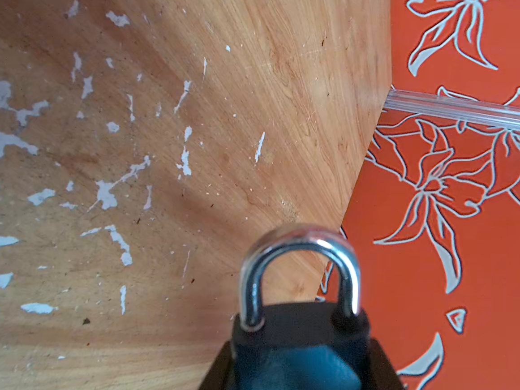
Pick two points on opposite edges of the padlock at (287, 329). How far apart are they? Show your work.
True size ~ 3.7 cm
Edges: (234, 326), (369, 336)
Size in pixels = sqrt((369 - 234)**2 + (336 - 326)**2) = 135 px
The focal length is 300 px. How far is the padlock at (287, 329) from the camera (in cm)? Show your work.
Depth = focal length * true size / size in pixels = 300 * 3.7 / 135 = 8.2 cm
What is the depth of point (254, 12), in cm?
23.7
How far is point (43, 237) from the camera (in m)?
0.142
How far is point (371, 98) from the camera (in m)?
0.609
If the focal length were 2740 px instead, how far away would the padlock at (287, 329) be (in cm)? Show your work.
Depth = focal length * true size / size in pixels = 2740 * 3.7 / 135 = 75.1 cm
